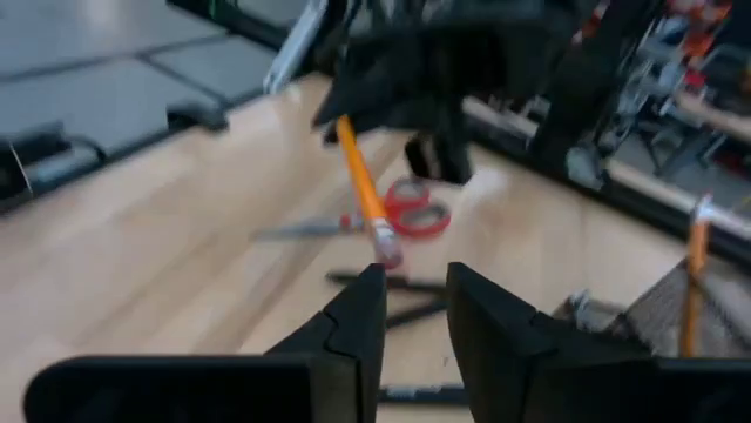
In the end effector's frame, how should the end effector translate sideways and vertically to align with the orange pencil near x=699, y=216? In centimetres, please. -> It's 21.3 cm right and 3.8 cm down.
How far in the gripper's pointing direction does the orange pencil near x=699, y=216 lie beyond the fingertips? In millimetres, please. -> Approx. 148 mm.
